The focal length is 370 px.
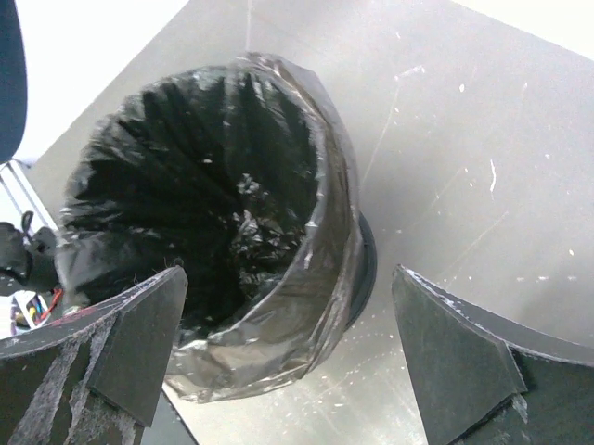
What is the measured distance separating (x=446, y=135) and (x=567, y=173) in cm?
14.5

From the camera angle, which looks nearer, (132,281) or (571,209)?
(132,281)

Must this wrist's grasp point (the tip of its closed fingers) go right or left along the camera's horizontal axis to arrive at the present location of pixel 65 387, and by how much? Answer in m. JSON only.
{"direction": "left", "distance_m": 0.042}

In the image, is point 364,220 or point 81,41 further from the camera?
point 81,41

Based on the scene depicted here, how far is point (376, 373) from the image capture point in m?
0.424

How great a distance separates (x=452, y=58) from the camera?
0.513 metres

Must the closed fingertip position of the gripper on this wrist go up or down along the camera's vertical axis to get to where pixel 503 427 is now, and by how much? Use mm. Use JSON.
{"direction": "down", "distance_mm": 20}

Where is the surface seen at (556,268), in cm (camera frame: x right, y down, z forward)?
(28.9, 4.8, 40.0)

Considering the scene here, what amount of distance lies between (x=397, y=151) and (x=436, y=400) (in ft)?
1.419

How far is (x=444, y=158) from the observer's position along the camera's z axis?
1.557 ft

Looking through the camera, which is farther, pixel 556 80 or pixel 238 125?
pixel 556 80

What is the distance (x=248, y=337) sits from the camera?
22.6 centimetres

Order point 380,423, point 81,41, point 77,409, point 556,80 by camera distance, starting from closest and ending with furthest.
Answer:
point 77,409 → point 380,423 → point 556,80 → point 81,41

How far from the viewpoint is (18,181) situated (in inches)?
28.22

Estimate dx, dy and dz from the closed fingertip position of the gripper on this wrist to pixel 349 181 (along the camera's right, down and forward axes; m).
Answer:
(0.041, -0.052, 0.111)

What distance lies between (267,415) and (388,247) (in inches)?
10.12

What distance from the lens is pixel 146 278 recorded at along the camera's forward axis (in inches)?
12.26

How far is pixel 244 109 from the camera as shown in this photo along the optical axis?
29.8cm

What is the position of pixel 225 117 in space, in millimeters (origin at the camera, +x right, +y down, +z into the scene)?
(-61, -93, 313)

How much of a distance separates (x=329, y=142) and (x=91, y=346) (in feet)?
0.681

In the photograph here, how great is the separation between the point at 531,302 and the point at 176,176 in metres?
0.405

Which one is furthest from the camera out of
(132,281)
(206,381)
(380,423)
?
(380,423)

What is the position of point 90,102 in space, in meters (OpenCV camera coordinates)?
(-0.414, -0.247, 0.722)

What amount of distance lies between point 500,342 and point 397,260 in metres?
0.387

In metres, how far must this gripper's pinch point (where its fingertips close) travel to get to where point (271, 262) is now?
0.299

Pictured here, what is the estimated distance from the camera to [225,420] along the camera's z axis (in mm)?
459

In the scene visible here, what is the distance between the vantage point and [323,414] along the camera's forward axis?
1.403 ft
